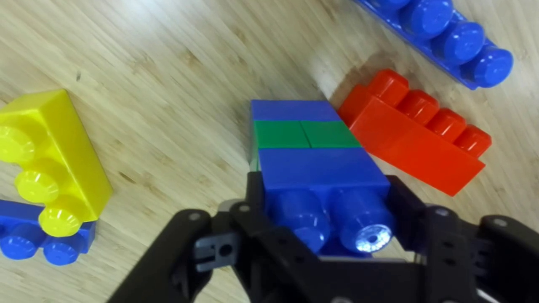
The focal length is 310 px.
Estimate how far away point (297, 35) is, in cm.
22.4
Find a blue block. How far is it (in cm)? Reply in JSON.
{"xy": [448, 38], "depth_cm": 19.9}
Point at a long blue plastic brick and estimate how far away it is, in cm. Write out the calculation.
Pixel: (268, 110)
Edges: (251, 110), (335, 111)
Size in pixels = √((335 - 251)² + (111 - 110)²) = 84 px
True size ≈ 6.2 cm
Depth = focal length · true size / size in pixels = 310 · 6.2 / 84 = 22.9 cm
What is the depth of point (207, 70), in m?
0.23
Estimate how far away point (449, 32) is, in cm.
19.9
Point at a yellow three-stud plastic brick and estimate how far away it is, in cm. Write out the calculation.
Pixel: (62, 181)
Edges: (19, 97), (80, 224)
Size in pixels = √((80 - 19)² + (224 - 97)²) = 141 px
True size ≈ 9.8 cm
Depth = focal length · true size / size in pixels = 310 · 9.8 / 141 = 21.5 cm
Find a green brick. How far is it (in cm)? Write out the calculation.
Pixel: (279, 134)
Edges: (255, 134), (305, 134)
Size in pixels = 305 - 255 = 50 px
True size ≈ 3.1 cm
Depth = focal length · true size / size in pixels = 310 · 3.1 / 50 = 19.2 cm
